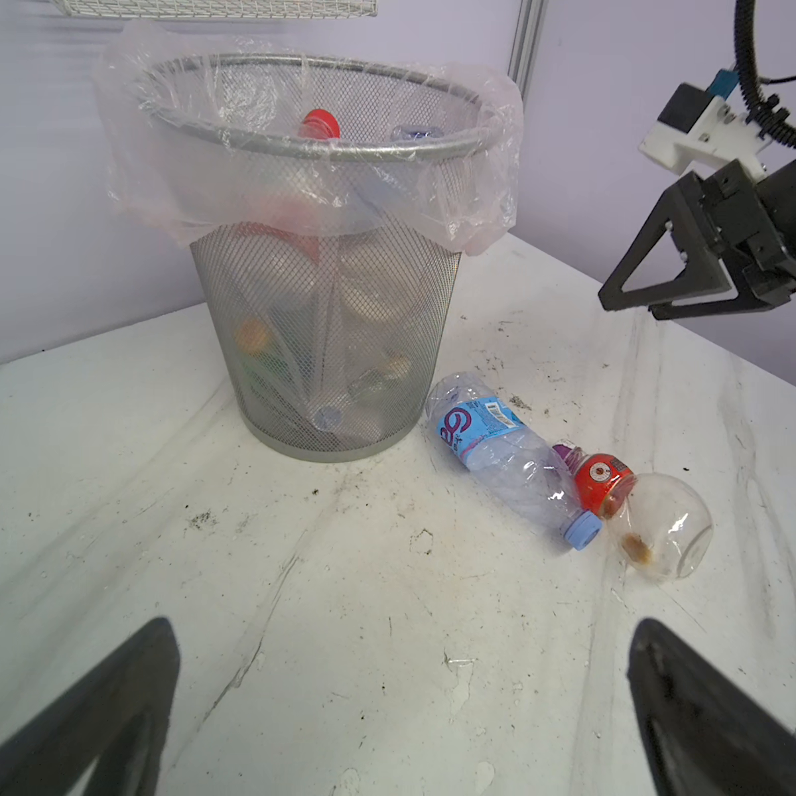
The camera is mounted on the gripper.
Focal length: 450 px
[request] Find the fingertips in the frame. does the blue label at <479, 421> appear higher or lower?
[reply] Higher.
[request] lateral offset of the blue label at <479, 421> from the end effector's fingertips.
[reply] 7.3 cm to the right.
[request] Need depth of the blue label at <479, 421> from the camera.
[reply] 42.8 cm.
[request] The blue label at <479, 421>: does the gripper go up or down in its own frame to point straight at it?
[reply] Down.
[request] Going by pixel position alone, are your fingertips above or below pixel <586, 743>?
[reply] Above.
